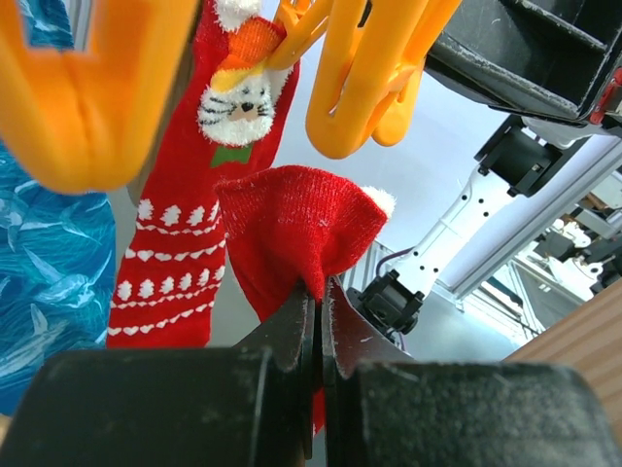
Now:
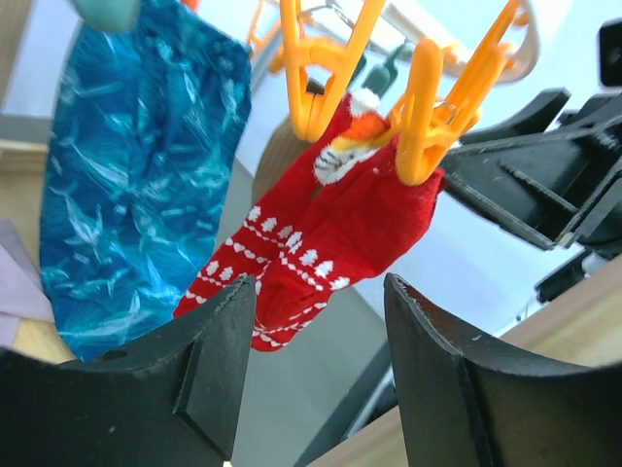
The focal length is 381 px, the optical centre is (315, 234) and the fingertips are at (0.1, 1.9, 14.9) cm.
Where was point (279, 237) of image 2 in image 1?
[192, 225]
